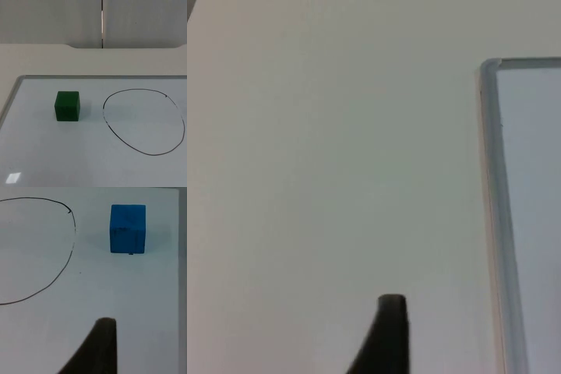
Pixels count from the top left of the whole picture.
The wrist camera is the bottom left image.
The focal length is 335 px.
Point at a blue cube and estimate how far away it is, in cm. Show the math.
Location: (128, 228)
Endpoints: (128, 204), (128, 253)
Apparent span = 253 - 204 = 49 px
Physical span: about 6.9 cm
Distance = focal length * physical span / apparent span = 335 * 6.9 / 49 = 47.2 cm
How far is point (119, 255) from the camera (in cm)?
48.1
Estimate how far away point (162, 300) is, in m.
0.431
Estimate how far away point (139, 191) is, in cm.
57.5
